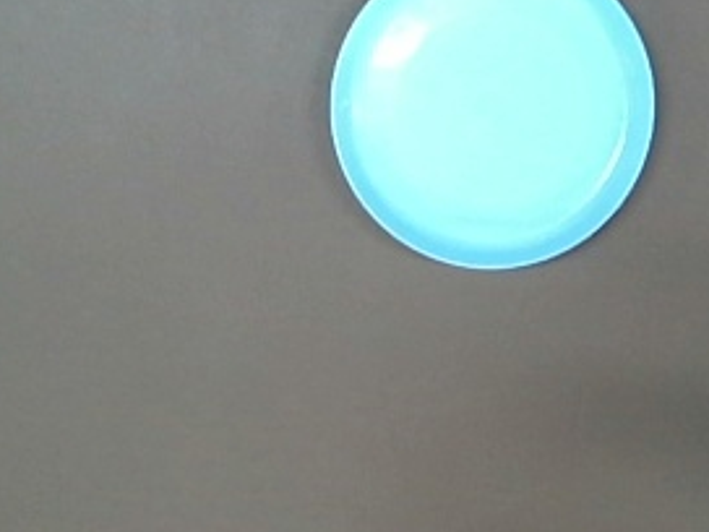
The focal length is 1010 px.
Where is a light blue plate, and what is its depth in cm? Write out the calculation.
Location: (491, 84)
Edge pixels: (332, 105), (652, 105)
Apparent size = 652 - 332 = 320 px
True size ≈ 18.5 cm
Depth = focal length × true size / apparent size = 1010 × 18.5 / 320 = 58.4 cm
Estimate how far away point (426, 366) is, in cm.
62.1
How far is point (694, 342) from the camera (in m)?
0.611
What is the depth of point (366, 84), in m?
0.591
